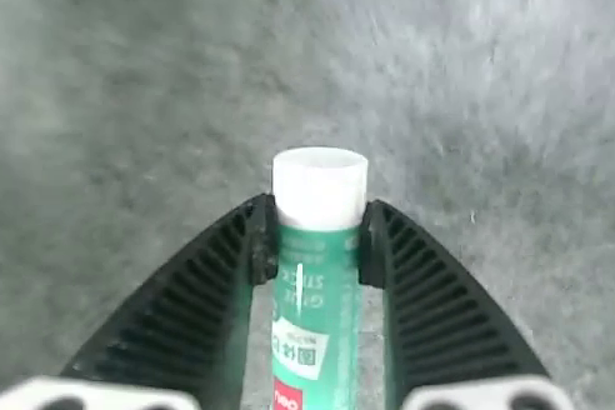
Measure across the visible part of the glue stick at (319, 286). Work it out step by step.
True size ~ 1.8 cm
Opposite edges: (275, 286), (358, 286)
Apparent size = 358 - 275 = 83 px
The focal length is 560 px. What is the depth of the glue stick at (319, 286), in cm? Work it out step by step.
Distance = focal length * true size / apparent size = 560 * 1.8 / 83 = 12.1 cm
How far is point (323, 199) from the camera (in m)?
0.119
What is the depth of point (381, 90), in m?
0.187
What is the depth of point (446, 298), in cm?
9.8
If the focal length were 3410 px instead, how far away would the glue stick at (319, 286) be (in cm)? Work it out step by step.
Distance = focal length * true size / apparent size = 3410 * 1.8 / 83 = 74.0 cm
